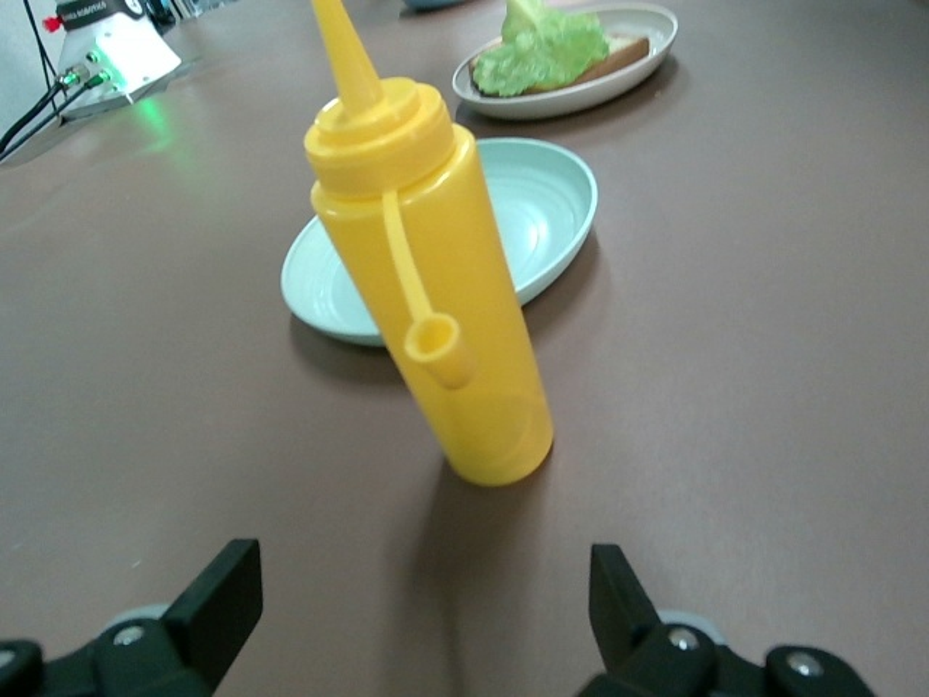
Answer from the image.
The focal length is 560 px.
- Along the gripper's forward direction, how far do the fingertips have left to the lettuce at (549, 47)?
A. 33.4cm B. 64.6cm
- A
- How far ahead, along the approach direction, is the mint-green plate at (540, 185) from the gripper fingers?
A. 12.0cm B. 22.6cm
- B
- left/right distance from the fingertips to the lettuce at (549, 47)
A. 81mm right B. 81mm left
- A
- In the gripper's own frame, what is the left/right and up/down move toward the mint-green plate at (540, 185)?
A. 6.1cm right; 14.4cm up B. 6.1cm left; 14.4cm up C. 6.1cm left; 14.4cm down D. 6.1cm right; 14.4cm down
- A
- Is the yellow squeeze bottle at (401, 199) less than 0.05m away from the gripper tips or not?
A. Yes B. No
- B
